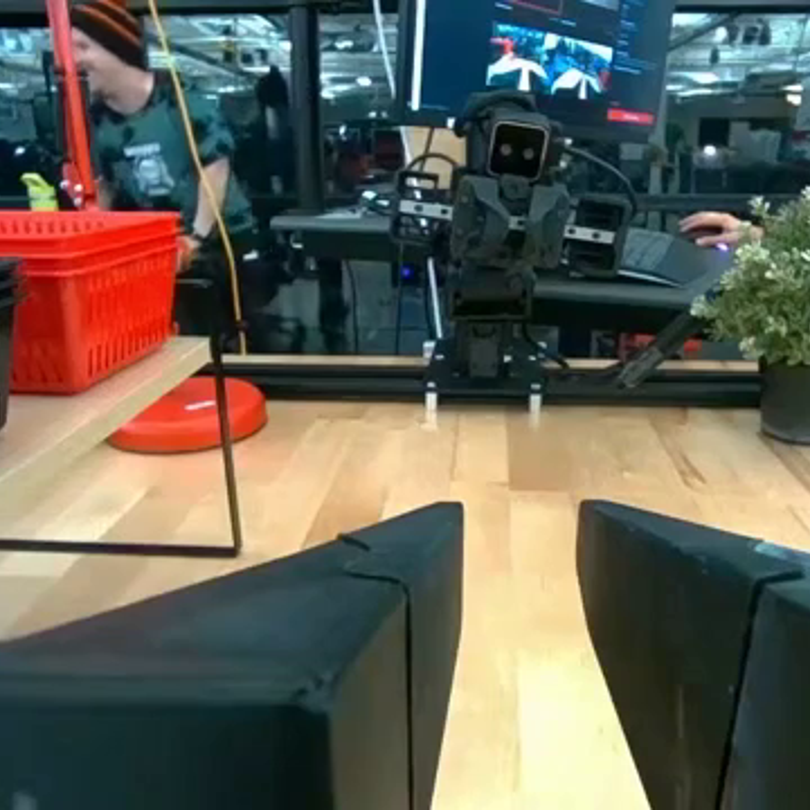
[request] how much further forward from the fingertips to the red basket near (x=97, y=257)
[reply] ~0.230 m
[request] Relative to my fingertips, how far to the side is the red basket?
[reply] 0.171 m left
[request] How much do I need to move up or down, in my own frame, to center the gripper on the red basket?
[reply] 0.010 m up
